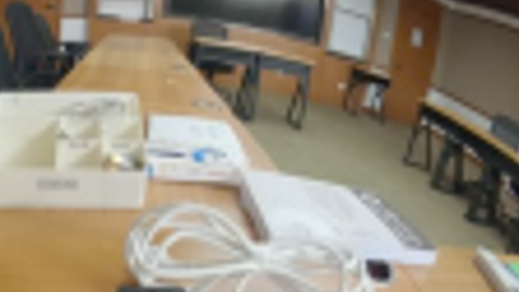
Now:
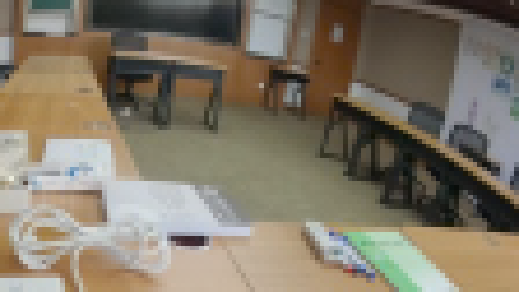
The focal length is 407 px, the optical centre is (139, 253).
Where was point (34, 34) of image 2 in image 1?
[109, 17]
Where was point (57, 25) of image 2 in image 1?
[134, 10]
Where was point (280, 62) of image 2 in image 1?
[361, 63]
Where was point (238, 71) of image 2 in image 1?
[320, 69]
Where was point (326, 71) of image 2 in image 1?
[406, 76]
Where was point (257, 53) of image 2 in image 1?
[338, 52]
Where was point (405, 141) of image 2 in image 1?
[496, 157]
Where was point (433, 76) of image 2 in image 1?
[510, 89]
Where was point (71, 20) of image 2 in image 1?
[149, 6]
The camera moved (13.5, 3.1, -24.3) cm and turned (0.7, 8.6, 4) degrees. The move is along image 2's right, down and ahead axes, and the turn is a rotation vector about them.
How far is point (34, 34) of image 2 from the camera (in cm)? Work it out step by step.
In image 1: (109, 17)
Lens distortion: too large to triangulate
Depth by eye ≈ 491.6 cm
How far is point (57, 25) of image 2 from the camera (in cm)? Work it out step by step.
In image 1: (134, 10)
Lens distortion: too large to triangulate
Depth by eye ≈ 492.2 cm
